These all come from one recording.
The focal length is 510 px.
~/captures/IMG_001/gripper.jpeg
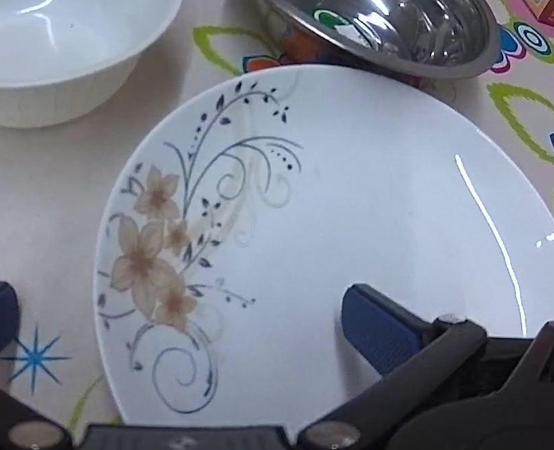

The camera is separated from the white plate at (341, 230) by 0.19 m.
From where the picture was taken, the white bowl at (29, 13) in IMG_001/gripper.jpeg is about 0.19 m away.
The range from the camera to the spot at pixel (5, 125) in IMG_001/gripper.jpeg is 0.15 m.
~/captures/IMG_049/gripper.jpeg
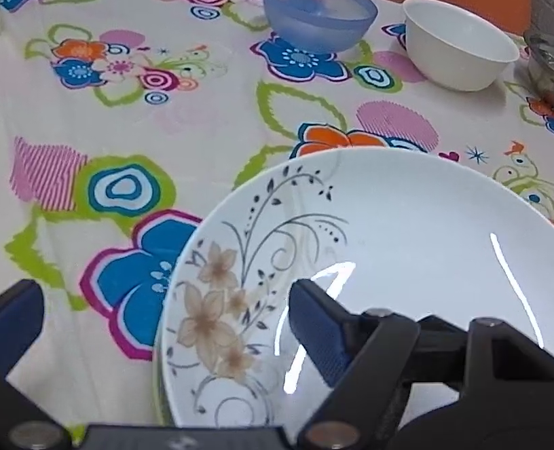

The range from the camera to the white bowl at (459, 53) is 0.36 m.
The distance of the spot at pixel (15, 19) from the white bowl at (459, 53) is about 0.36 m.
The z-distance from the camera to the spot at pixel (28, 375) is 0.17 m.
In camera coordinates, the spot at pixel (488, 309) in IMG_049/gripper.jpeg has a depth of 0.20 m.
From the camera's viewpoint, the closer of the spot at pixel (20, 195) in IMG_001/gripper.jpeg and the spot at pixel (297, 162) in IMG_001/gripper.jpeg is the spot at pixel (20, 195) in IMG_001/gripper.jpeg.
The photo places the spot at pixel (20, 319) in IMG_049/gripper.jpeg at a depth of 0.11 m.
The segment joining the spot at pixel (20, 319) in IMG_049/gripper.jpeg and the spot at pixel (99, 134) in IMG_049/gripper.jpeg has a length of 0.18 m.
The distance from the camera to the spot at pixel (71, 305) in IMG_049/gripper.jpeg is 0.20 m.
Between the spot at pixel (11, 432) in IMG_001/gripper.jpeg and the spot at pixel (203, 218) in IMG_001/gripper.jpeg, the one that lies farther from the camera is the spot at pixel (203, 218) in IMG_001/gripper.jpeg.
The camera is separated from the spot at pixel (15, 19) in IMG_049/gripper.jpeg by 0.34 m.
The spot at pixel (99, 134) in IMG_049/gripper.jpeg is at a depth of 0.27 m.
